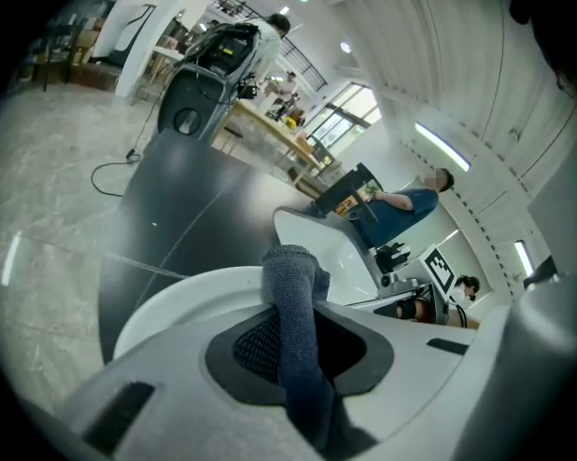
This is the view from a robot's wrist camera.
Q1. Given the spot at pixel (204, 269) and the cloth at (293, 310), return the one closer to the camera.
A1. the cloth at (293, 310)

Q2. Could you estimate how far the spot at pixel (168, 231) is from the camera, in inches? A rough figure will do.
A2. approx. 4 in

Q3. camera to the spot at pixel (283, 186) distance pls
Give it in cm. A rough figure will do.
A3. approx. 33 cm

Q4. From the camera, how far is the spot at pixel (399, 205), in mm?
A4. approx. 976 mm

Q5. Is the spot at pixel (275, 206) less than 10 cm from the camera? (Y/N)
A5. N

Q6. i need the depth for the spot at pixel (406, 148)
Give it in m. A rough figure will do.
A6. approx. 2.95 m

